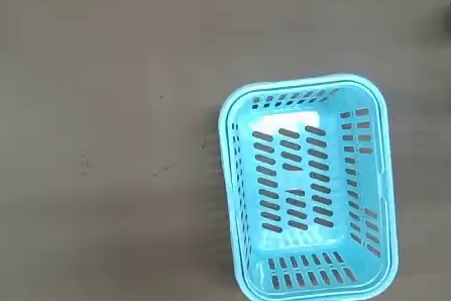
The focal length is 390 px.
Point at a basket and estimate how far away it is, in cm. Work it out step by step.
Location: (308, 86)
Edges: (227, 200), (392, 182)
Size in the image = √((392 − 227)² + (200 − 182)²) = 166 px
Physical size ≈ 19.8 cm
Distance = focal length × physical size ÷ size in the image = 390 × 19.8 ÷ 166 = 46.5 cm
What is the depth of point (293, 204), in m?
0.62
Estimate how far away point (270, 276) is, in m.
0.55
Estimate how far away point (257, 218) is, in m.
0.62
